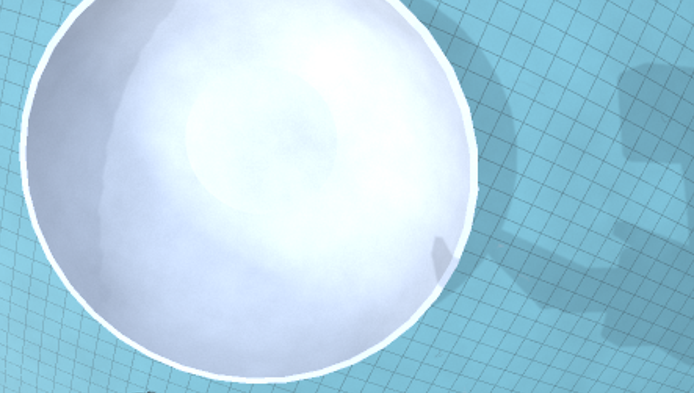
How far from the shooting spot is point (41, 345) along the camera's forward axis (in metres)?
0.324

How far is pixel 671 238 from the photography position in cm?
29.3

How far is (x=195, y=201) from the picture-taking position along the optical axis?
0.284 meters

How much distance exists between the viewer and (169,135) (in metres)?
0.273

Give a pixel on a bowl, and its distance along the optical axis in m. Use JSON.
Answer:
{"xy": [248, 160], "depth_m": 0.279}

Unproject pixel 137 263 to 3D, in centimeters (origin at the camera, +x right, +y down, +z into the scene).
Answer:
(-9.6, 3.0, 26.7)

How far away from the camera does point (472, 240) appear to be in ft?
0.968

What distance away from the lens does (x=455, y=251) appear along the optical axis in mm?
225

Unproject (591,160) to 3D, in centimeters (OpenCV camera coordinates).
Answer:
(11.8, -1.8, 27.9)

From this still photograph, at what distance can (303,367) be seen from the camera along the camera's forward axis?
0.818 feet

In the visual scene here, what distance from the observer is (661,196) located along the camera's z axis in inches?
11.20
